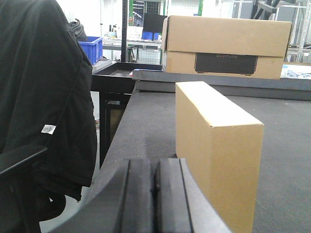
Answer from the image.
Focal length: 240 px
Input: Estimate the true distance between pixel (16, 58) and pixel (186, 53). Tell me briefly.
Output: roughly 0.610 m
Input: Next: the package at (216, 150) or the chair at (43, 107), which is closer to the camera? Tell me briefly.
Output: The package sits closer.
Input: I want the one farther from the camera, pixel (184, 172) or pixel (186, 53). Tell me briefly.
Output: Pixel (186, 53) is further.
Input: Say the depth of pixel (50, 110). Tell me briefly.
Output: That's 0.808 m.
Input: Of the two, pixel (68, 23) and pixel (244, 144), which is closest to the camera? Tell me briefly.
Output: Closer: pixel (244, 144)
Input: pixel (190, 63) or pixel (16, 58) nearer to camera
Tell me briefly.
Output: Pixel (16, 58), by the look of it.
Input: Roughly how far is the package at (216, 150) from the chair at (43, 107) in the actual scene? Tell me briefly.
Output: ~0.703 m
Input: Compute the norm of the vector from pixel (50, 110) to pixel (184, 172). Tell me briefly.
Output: ~0.796 m
